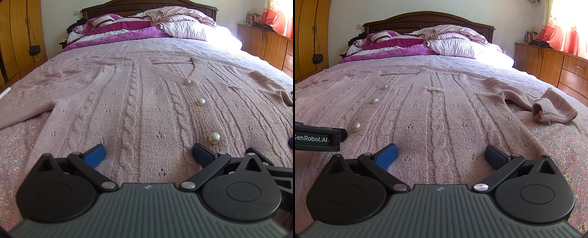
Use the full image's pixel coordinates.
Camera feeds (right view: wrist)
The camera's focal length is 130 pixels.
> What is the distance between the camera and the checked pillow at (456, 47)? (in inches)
Looking through the camera, the checked pillow at (456, 47) is about 46 inches away.
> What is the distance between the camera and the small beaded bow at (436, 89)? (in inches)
Looking through the camera, the small beaded bow at (436, 89) is about 11 inches away.
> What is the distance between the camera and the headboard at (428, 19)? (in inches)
Looking through the camera, the headboard at (428, 19) is about 68 inches away.
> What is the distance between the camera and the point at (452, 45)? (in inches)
Looking through the camera, the point at (452, 45) is about 46 inches away.
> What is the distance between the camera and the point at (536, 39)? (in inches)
Looking through the camera, the point at (536, 39) is about 62 inches away.
